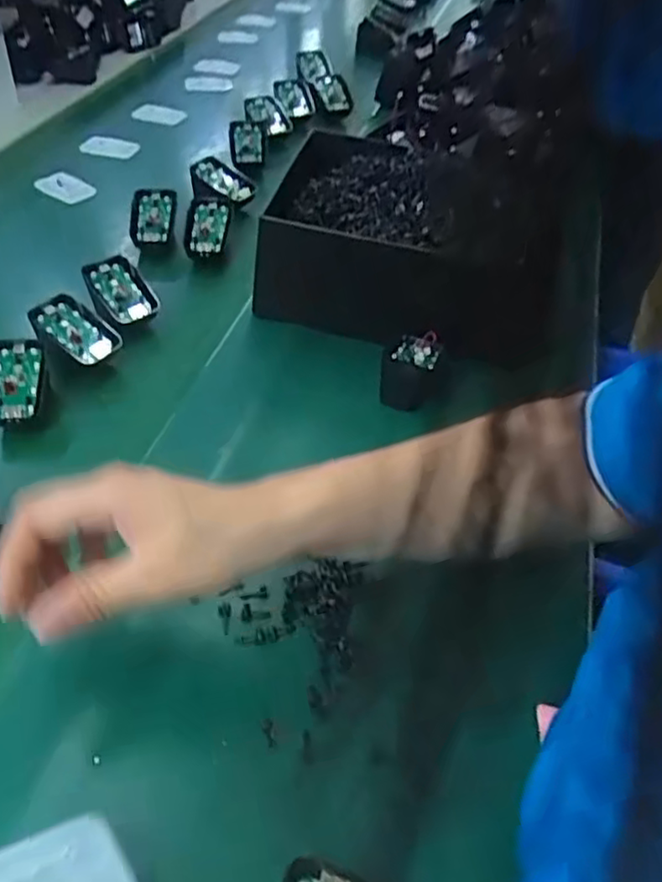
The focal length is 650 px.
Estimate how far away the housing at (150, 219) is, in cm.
64.8
